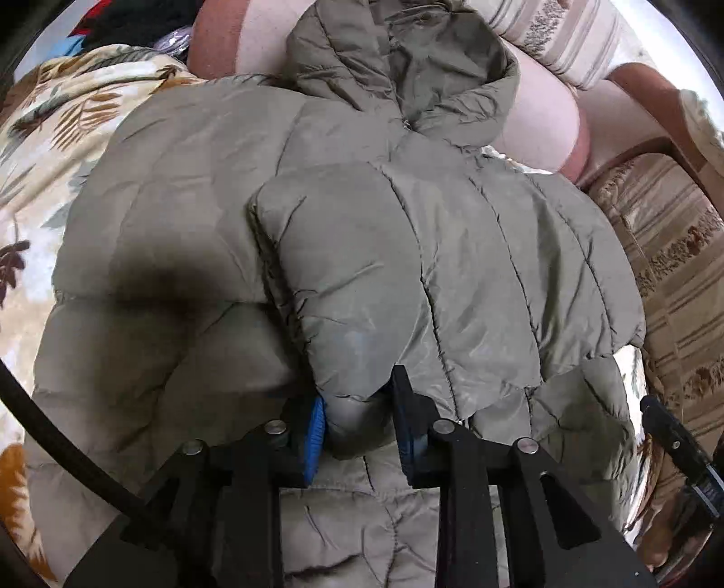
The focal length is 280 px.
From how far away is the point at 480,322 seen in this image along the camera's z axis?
13.2 cm

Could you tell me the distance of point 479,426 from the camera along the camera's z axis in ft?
0.451

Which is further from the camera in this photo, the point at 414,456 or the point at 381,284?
the point at 381,284

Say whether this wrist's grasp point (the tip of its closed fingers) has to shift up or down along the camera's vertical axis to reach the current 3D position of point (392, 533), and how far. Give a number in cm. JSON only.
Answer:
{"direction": "down", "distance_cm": 7.2}

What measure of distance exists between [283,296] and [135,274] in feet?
0.227

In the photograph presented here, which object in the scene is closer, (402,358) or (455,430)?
(455,430)

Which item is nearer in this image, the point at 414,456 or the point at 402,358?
the point at 414,456

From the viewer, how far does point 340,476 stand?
104 millimetres

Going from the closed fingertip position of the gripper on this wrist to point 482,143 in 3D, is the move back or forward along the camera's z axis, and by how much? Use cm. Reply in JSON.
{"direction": "forward", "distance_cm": 14.0}

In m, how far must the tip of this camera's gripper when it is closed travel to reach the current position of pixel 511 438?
0.106

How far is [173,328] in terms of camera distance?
104mm

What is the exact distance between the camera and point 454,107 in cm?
24.4

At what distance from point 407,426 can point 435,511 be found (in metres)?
0.076

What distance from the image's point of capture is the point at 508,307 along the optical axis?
141 millimetres

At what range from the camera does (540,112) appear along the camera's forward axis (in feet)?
1.086

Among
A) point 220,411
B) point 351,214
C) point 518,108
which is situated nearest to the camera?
point 220,411

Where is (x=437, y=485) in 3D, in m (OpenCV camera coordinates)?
(0.022, 0.052, 0.065)

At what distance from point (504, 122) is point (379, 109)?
19.3 centimetres

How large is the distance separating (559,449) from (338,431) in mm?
168

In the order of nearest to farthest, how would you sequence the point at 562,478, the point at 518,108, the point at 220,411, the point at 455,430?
the point at 562,478 → the point at 455,430 → the point at 220,411 → the point at 518,108

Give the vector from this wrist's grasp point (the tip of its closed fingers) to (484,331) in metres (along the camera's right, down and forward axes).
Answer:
(0.063, -0.020, 0.001)

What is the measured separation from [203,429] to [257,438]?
4.1 cm

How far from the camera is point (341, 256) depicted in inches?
4.41

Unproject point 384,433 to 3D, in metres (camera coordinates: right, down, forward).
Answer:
(0.010, 0.052, 0.102)

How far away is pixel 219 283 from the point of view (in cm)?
10.8

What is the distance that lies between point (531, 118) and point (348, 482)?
55.7 centimetres

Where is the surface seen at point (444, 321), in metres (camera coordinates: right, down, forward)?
(0.039, 0.009, 0.125)
